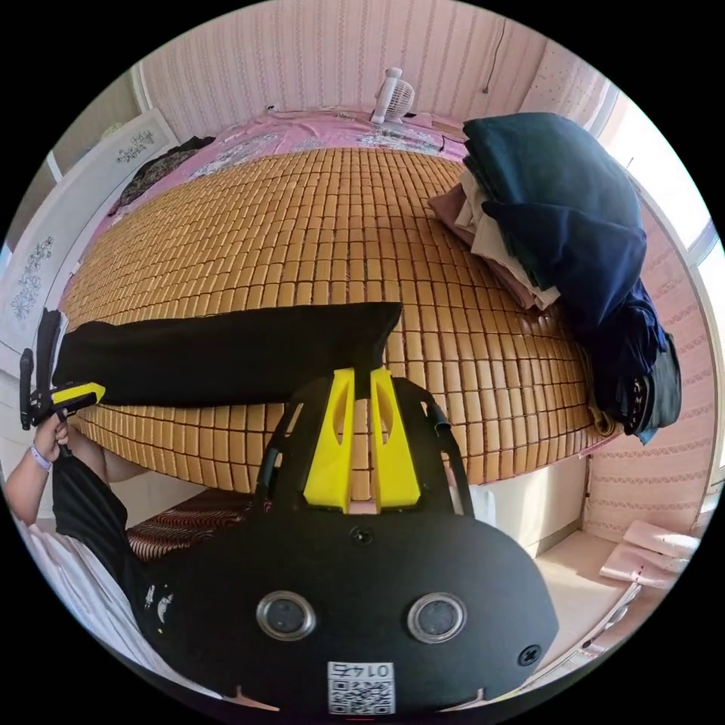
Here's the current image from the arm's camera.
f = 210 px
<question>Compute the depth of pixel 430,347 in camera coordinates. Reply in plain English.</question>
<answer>Pixel 430,347 appears at a camera distance of 8.8 in.</answer>
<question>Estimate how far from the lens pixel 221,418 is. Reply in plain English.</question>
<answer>From where the picture was taken, pixel 221,418 is about 7.6 in away.</answer>
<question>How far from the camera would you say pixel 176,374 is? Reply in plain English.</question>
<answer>The picture puts pixel 176,374 at a depth of 7.7 in.</answer>
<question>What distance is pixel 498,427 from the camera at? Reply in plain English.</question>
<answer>The camera's distance to pixel 498,427 comes out to 8.1 in.</answer>
